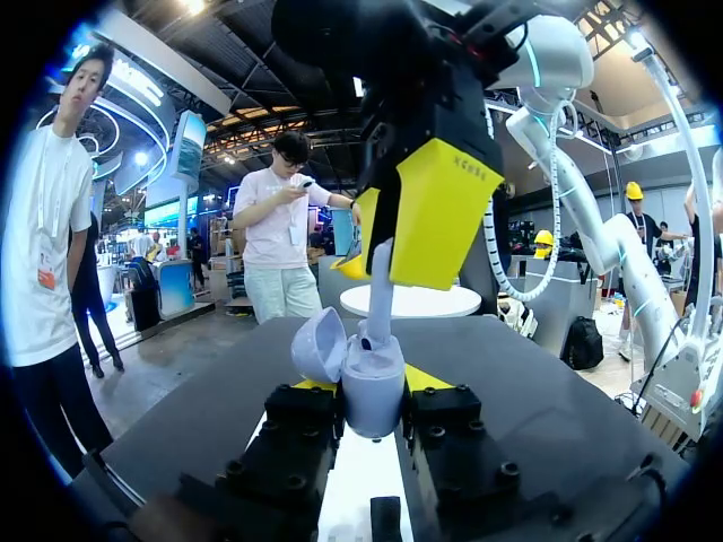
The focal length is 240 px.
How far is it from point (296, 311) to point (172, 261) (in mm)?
2267

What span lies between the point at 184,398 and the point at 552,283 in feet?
7.058

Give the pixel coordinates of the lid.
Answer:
(319, 344)

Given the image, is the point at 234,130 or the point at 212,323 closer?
the point at 212,323

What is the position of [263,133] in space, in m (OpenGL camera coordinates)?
(-2.512, 3.303, -4.373)

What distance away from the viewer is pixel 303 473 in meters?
0.046

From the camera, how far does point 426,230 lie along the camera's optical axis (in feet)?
0.187

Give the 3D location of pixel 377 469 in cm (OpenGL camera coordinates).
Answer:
(0.5, -17.9, -16.7)

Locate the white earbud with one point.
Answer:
[382,289]

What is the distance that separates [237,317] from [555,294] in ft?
11.262

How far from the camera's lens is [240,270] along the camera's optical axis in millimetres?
2993

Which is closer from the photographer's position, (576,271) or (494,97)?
(576,271)

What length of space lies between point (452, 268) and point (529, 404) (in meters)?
0.311

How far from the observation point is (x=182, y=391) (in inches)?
9.75

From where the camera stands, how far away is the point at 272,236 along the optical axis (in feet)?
3.287

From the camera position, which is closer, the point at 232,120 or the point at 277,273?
the point at 277,273

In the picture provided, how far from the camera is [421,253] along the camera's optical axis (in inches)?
2.35

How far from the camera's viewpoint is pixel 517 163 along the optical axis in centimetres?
388.8

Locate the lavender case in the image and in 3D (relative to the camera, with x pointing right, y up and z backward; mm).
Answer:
[373,396], at (0, -47, -84)

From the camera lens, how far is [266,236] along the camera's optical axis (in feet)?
3.246
